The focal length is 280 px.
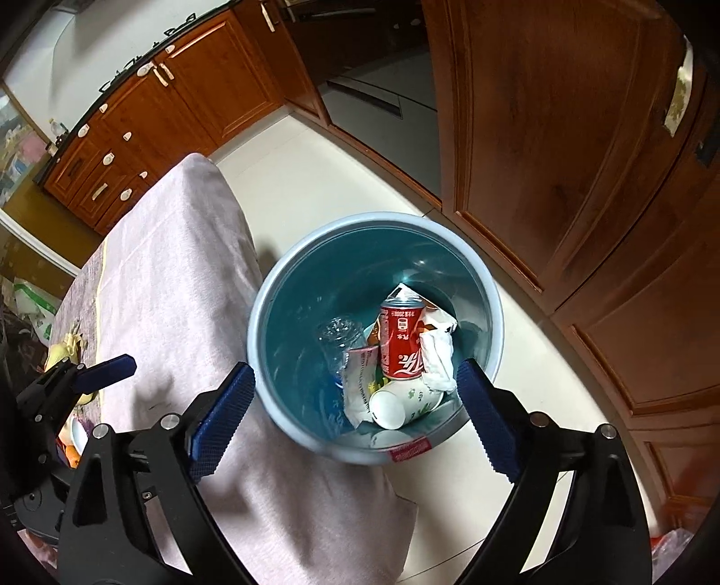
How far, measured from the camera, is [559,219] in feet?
1.060

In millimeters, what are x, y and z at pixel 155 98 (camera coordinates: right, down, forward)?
(-897, -854, 757)

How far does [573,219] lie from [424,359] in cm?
29.2

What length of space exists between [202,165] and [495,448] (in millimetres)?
564

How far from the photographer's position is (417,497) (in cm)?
48.8

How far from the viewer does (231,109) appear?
1.047m

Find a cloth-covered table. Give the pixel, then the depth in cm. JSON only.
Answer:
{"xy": [181, 279], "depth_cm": 24.1}

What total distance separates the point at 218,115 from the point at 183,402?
1382 mm

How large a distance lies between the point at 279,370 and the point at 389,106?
0.576 m

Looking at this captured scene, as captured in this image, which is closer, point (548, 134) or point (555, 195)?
point (548, 134)

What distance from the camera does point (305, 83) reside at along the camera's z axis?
0.771 meters

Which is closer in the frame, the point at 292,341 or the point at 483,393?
the point at 483,393

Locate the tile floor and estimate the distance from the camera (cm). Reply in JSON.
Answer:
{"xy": [324, 170], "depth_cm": 97.7}

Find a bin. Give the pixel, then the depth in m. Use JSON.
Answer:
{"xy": [271, 293], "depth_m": 0.273}

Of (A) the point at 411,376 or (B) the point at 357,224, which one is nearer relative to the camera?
(B) the point at 357,224

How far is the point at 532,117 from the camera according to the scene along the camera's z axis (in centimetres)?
24.8

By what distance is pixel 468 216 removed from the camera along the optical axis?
573mm

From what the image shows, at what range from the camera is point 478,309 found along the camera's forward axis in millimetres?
242

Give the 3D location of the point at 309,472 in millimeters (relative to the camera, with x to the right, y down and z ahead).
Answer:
(-45, 173, 219)

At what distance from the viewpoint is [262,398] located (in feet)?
0.722
